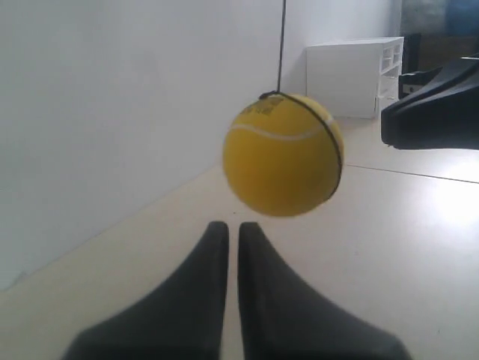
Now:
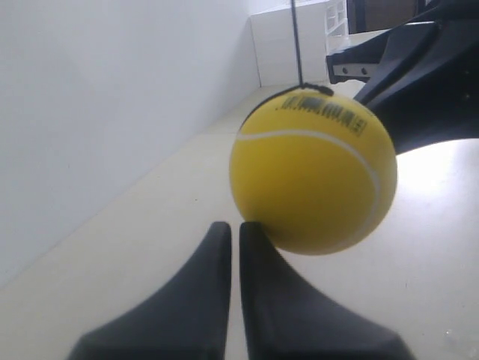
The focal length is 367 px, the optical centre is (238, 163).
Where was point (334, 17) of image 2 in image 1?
[390, 59]
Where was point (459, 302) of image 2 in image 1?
out of view
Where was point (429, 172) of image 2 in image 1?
[472, 224]
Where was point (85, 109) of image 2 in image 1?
[147, 114]
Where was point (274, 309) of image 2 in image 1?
on the gripper
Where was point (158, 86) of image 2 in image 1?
[213, 102]
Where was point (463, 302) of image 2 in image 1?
out of view
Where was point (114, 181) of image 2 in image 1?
[160, 184]
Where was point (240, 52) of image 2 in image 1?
[292, 80]
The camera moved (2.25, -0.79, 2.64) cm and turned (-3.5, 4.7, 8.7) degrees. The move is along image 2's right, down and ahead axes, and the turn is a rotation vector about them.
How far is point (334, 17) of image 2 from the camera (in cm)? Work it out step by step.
Match in image 1: (390, 59)
Lens distortion: small
Corrected for the turn = (390, 59) rotated by (3.5, -4.7, -8.7) degrees = (340, 18)
Disparity in x = 340 − 334 = 6 px, too small to triangulate
Depth by eye ≈ 119.2 cm
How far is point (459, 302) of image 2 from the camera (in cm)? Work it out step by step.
Match in image 1: out of view, so can't triangulate
Depth by eye ≈ 35.0 cm
